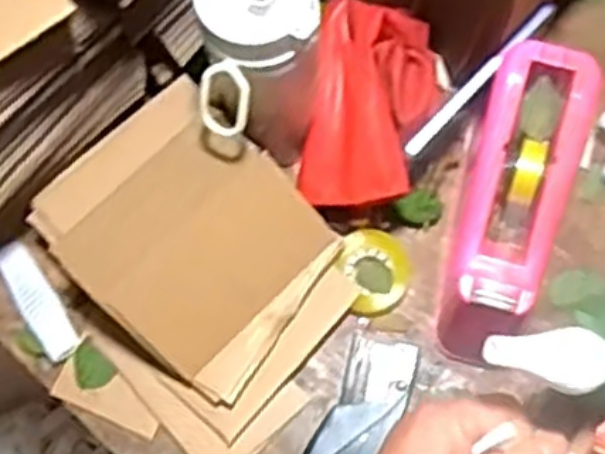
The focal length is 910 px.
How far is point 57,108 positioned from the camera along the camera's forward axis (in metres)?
0.588

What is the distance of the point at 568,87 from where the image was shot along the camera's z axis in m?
0.588

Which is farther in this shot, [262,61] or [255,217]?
[255,217]

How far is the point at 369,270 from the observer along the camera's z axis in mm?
661

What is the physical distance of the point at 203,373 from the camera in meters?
0.622

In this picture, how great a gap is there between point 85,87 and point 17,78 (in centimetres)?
6.9

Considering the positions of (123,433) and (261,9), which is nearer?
(261,9)

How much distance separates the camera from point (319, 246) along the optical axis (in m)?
0.633

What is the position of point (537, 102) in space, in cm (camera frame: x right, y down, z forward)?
(15.8, -8.3, 60.3)

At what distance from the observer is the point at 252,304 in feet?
2.054

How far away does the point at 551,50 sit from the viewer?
587 mm

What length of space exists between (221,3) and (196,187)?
12.8 centimetres

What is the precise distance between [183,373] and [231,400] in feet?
0.123

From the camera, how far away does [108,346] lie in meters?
0.658

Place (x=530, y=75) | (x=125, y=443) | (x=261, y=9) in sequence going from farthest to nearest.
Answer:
(x=125, y=443)
(x=530, y=75)
(x=261, y=9)

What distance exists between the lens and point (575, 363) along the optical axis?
419mm

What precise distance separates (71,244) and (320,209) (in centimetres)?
16.5

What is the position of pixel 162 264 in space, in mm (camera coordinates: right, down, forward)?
(-91, 25, 608)

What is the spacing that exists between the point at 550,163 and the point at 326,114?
156 mm

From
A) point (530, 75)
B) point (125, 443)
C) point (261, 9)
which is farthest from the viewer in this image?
point (125, 443)

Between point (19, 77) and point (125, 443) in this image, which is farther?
point (125, 443)

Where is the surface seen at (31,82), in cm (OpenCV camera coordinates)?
(-15.4, -8.2, 54.7)

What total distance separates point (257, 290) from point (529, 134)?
0.213 meters
